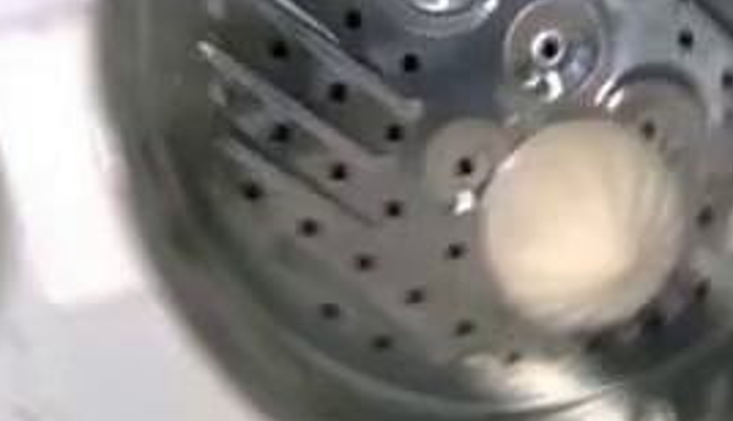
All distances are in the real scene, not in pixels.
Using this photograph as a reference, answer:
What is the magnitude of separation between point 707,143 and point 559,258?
8.8 centimetres

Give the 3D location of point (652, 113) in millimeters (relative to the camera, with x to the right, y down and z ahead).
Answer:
(109, -37, 338)

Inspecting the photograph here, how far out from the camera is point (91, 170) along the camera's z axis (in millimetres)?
455

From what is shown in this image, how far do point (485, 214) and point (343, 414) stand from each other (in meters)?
0.093

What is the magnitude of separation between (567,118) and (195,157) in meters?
0.135

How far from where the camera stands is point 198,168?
0.315 meters

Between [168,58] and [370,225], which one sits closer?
[168,58]

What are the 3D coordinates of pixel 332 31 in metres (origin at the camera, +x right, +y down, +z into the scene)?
(-0.011, -0.061, 0.315)

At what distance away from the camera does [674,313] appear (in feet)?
1.176

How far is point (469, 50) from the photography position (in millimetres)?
323

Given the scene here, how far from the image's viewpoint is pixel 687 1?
1.089ft

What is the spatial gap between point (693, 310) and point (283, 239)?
6.70 inches

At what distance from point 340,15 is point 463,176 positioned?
0.073 metres

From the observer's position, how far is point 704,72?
0.339 meters

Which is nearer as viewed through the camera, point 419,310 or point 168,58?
point 168,58

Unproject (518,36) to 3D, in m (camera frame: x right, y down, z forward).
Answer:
(0.055, -0.062, 0.324)

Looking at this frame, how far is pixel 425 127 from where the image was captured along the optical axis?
0.327 metres

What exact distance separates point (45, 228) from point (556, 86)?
26.8 centimetres

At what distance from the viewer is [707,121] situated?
343 millimetres

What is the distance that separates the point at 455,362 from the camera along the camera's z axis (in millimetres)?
349
